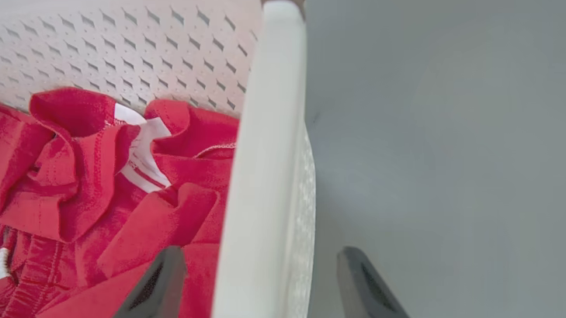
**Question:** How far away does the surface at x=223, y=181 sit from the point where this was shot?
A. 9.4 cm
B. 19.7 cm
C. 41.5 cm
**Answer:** B

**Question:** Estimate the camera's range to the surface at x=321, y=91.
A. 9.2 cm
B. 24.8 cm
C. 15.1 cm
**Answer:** B

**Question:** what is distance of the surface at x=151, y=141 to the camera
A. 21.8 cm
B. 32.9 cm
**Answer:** A

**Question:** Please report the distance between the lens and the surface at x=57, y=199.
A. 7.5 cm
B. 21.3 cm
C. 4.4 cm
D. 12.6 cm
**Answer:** B

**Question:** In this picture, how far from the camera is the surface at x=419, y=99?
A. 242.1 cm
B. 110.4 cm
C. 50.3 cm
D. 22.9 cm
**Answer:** D

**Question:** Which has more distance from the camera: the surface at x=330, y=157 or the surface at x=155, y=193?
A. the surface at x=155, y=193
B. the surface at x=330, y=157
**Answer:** B

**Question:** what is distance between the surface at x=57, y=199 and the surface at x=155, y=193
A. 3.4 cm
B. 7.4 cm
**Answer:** B

